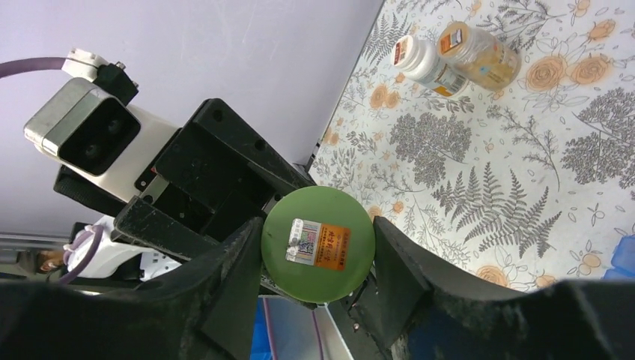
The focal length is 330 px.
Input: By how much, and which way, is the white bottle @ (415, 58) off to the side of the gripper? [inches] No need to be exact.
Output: 5 in to the right.
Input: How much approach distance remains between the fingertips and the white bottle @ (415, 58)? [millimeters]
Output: 282 mm.
